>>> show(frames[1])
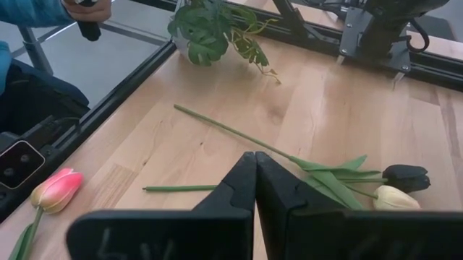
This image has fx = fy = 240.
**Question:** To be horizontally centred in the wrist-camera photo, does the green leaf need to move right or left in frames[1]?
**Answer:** right

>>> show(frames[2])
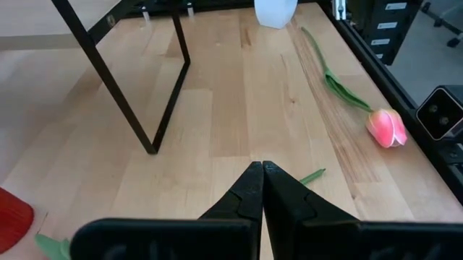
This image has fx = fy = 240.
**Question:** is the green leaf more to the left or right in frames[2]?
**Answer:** right

